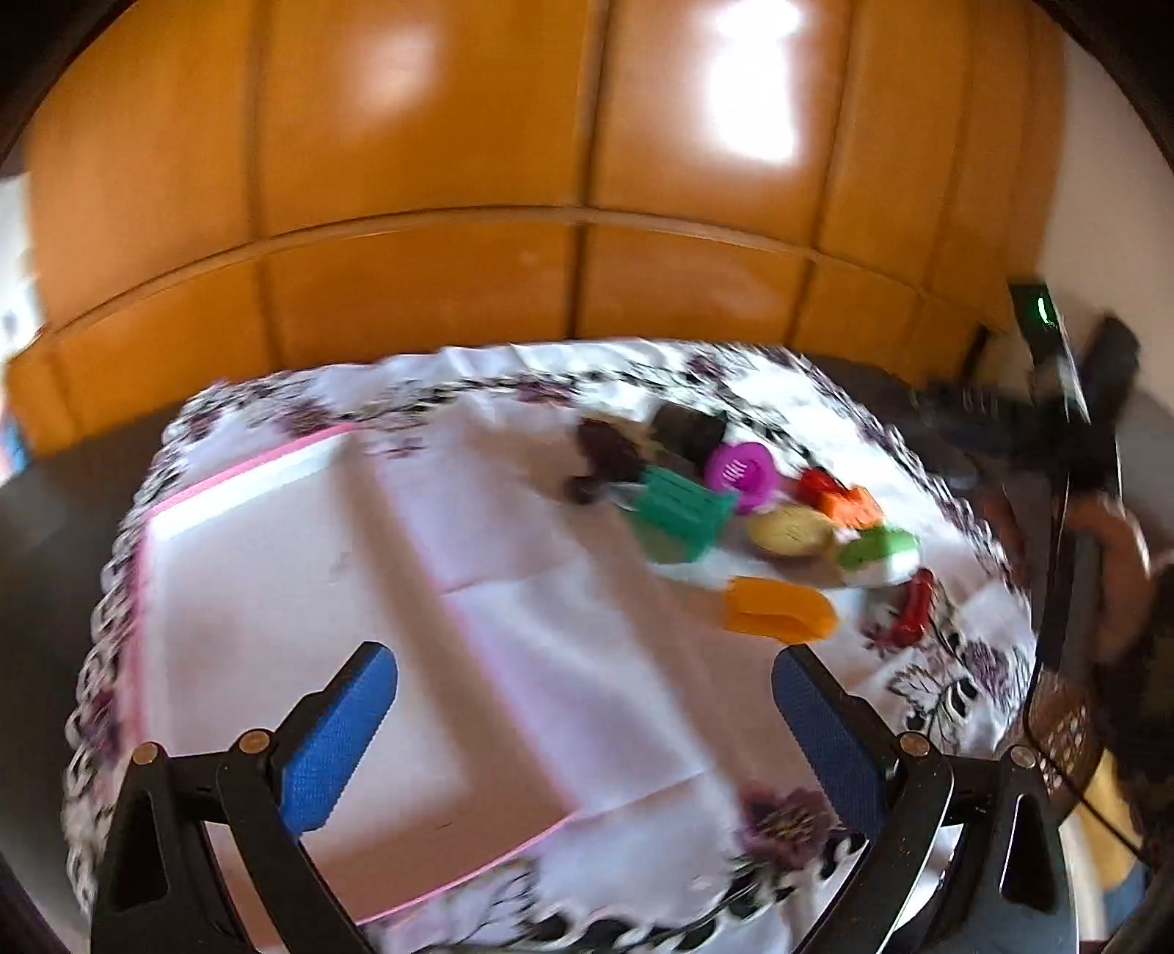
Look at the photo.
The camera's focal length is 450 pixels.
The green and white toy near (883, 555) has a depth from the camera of 24.1 centimetres.
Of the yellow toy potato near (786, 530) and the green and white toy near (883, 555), the green and white toy is taller.
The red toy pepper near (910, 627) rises 2.4 centimetres from the table.
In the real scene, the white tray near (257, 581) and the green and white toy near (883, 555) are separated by 38.8 centimetres, point to point.
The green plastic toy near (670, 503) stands 2.8 centimetres high.
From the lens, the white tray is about 21.8 centimetres away.
